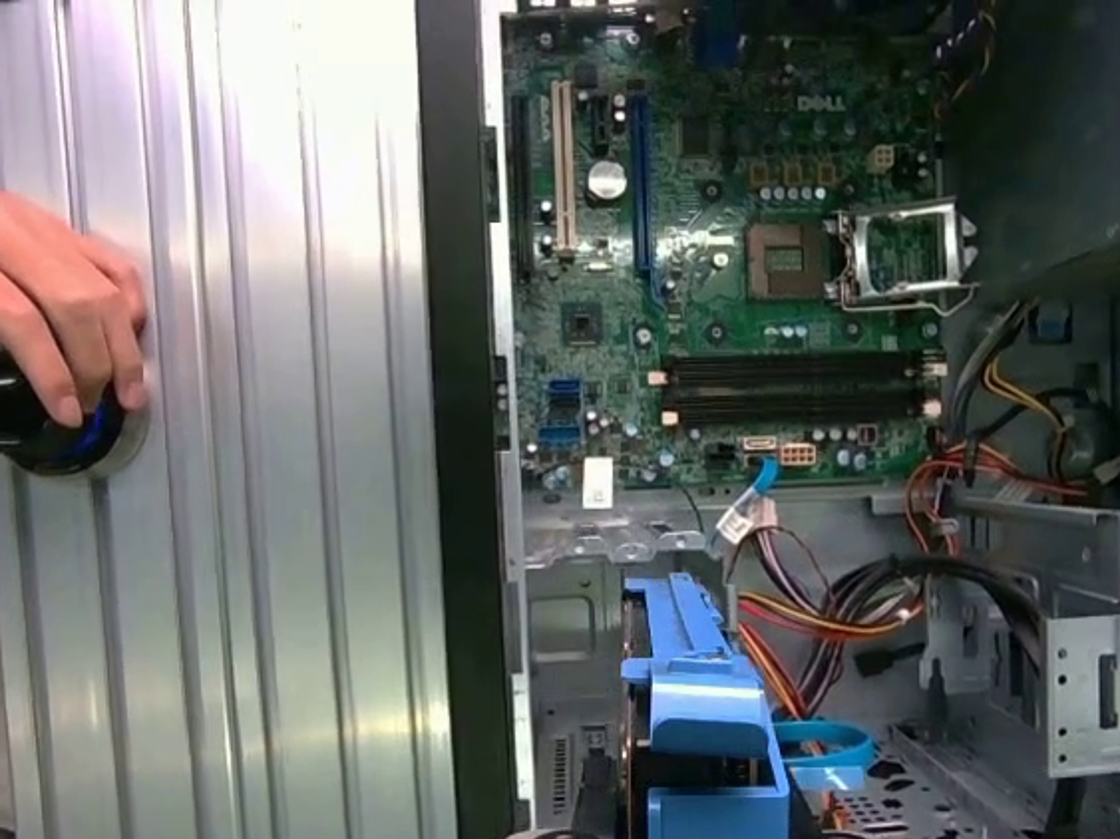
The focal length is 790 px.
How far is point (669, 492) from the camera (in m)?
0.420
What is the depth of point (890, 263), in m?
0.421
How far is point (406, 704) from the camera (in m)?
0.430
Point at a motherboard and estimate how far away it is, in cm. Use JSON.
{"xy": [687, 169], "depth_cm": 41.3}
